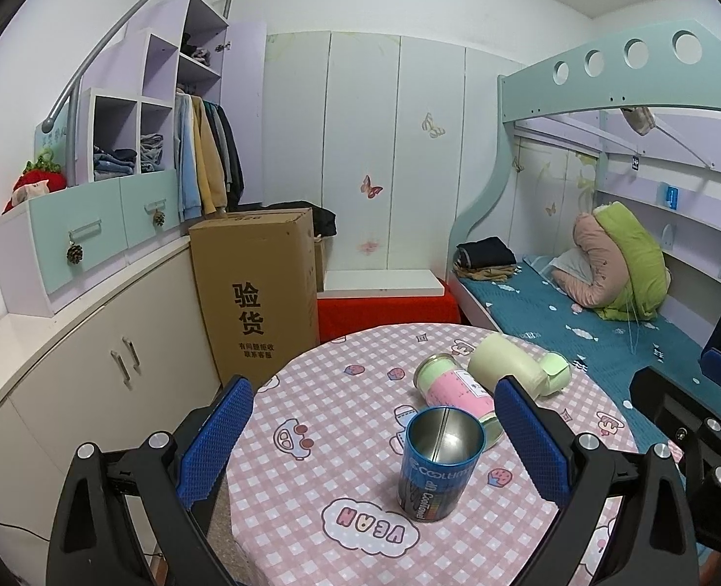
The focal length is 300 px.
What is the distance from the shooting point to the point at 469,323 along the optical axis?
1566 millimetres

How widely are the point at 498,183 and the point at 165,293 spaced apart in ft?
5.943

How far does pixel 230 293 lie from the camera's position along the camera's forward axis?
1095mm

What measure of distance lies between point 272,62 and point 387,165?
3.092 feet

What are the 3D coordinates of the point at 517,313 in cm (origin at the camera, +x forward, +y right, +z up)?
(123.8, 70.6, -9.2)

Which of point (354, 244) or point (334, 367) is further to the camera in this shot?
point (354, 244)

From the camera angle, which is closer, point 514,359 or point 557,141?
point 514,359

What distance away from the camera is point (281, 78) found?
1364mm

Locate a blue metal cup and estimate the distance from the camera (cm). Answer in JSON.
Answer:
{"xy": [440, 463], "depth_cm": 19.4}

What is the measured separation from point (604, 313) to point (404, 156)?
4.577ft

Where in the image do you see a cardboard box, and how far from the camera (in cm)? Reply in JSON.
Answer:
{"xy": [264, 294], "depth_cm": 110.0}

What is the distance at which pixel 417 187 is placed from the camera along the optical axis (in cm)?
166.6

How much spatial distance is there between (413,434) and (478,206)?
5.689ft

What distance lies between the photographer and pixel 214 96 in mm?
1287

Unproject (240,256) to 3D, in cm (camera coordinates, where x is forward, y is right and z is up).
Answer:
(103.2, -43.7, 13.0)

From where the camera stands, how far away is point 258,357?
3.980ft

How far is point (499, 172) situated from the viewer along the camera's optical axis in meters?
1.601

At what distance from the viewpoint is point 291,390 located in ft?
1.405

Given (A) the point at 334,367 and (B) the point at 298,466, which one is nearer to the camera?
(B) the point at 298,466

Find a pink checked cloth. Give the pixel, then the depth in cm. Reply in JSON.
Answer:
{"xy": [323, 416], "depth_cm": 38.2}
